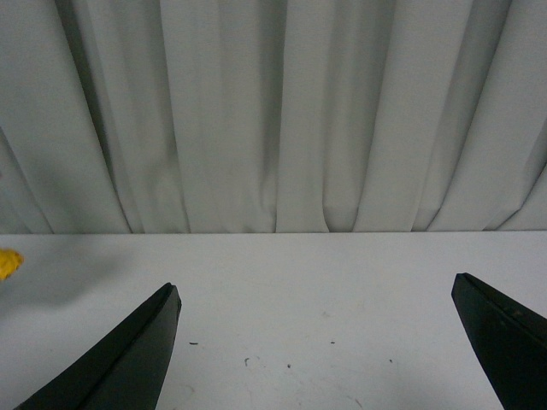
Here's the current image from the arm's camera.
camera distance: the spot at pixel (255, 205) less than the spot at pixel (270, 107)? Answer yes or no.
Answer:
no
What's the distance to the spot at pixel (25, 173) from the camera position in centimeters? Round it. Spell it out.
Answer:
fifty centimetres
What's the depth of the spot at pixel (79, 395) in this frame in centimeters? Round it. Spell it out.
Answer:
six centimetres
